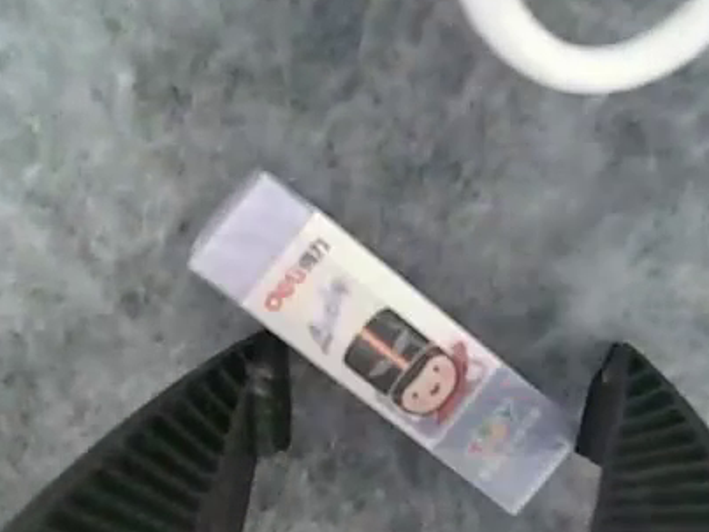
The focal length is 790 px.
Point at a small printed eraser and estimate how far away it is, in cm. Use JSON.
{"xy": [273, 252], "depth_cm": 11.3}
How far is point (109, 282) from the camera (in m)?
0.125
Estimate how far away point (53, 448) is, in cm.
12.9
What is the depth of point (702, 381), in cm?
12.9
